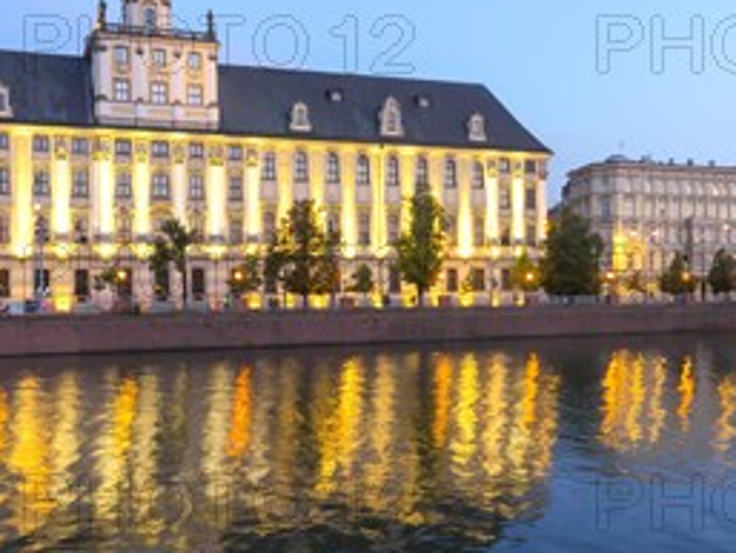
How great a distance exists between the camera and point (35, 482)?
26631 mm

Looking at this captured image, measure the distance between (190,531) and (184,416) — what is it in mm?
19048

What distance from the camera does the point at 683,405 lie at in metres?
45.0

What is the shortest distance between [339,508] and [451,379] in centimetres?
3233

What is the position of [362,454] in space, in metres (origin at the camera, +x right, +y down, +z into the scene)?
(-0.20, 5.49, 31.70)

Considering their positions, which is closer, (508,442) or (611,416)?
(508,442)

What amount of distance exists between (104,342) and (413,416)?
37171mm

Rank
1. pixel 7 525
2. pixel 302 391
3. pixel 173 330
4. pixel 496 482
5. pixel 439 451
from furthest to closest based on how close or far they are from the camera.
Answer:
1. pixel 173 330
2. pixel 302 391
3. pixel 439 451
4. pixel 496 482
5. pixel 7 525

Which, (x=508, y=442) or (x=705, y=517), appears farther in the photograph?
(x=508, y=442)

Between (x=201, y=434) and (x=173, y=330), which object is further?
(x=173, y=330)

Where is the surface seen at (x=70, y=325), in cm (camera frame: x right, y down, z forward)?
(-2065, 343, 7090)

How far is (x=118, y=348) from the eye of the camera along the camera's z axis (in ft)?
237

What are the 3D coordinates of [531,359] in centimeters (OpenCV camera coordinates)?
(1094, 573, 7091)

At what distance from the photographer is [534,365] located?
66.0 m

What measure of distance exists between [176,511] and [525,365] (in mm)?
44665

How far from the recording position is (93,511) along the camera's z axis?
2336cm

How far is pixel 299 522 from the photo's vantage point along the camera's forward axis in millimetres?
22643

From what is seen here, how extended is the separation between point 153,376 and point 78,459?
2725 cm

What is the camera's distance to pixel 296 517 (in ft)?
76.1

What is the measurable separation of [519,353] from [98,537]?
57924 mm

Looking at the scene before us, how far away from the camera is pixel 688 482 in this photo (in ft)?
91.2

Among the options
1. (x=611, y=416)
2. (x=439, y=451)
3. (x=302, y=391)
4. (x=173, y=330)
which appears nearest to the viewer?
(x=439, y=451)

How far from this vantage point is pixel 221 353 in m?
73.6
